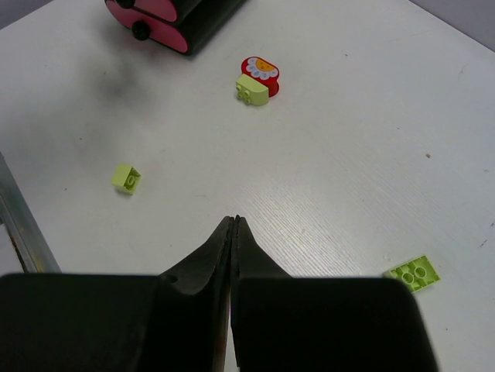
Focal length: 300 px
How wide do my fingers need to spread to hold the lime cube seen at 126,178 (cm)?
3.5 cm.

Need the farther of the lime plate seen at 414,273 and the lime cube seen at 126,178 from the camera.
The lime cube.

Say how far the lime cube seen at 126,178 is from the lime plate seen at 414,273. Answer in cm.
37.4 cm.

